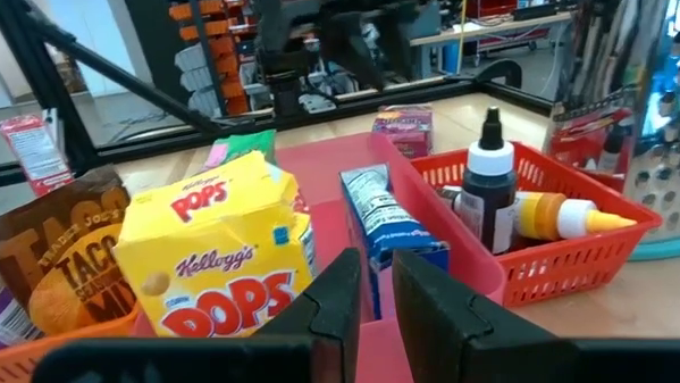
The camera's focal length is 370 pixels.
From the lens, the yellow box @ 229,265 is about 138 mm away.
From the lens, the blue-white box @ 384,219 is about 205 mm away.
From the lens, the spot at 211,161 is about 217 mm away.
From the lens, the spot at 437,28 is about 2023 mm away.
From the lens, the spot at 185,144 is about 635 mm away.
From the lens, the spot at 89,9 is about 3310 mm away.
